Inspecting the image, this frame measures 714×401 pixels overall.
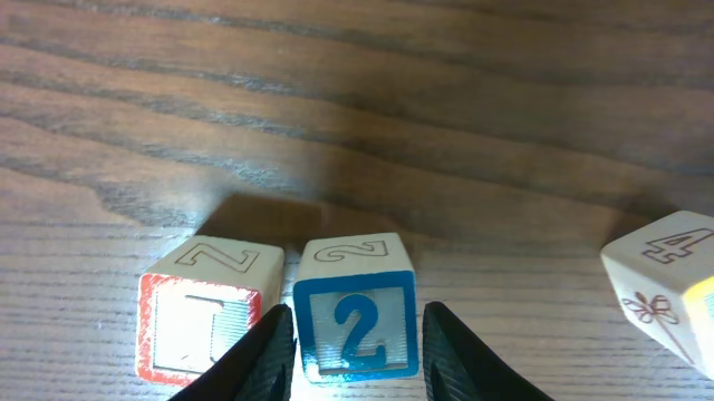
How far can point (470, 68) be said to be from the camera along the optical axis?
106 millimetres

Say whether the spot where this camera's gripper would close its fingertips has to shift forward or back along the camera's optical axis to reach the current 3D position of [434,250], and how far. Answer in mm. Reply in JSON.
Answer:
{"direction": "forward", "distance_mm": 22}

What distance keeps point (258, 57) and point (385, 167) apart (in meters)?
0.050

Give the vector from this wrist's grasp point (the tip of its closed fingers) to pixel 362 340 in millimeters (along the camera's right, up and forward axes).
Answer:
(2, 1, -7)

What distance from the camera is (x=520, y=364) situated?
0.126m

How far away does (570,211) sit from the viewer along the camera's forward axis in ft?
0.377

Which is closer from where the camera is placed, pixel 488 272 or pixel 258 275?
pixel 258 275

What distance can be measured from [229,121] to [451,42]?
7.0 centimetres

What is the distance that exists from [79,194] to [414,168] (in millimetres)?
105

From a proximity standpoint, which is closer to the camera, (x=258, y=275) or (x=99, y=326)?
(x=258, y=275)

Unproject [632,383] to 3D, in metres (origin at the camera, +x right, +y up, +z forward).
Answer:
(0.099, -0.066, 0.128)

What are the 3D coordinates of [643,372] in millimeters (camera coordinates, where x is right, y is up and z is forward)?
(102, -62, 127)

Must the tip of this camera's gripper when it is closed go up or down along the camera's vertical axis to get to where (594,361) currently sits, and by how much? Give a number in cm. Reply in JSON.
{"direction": "down", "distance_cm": 2.2}

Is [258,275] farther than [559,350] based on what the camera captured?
No

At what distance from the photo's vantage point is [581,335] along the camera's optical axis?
0.406 feet

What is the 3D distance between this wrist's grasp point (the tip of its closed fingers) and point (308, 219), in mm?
37

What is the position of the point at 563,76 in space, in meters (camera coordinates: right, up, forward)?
(0.063, 0.037, 0.107)

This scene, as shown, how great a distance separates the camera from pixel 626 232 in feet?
0.383

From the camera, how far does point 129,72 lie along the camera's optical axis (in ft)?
0.346

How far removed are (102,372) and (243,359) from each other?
0.306 ft

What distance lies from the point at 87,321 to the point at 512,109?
154mm

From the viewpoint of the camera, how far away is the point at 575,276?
0.119m

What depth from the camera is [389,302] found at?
0.087 meters

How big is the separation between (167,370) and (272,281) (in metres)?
0.033

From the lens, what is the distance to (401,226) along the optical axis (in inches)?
4.54
